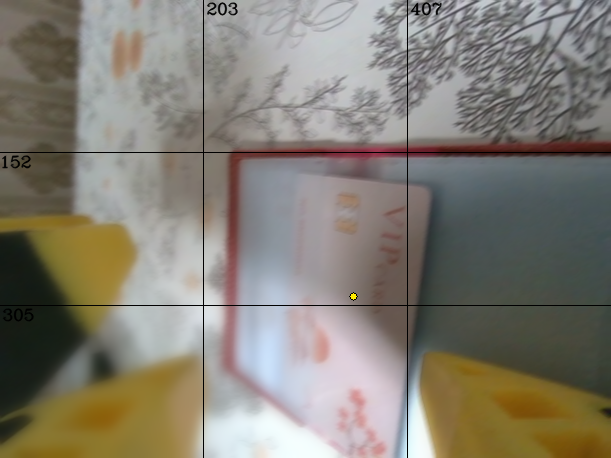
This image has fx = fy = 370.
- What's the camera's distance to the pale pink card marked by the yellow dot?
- 4.8 inches
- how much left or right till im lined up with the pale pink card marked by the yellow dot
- Right 0.5 inches
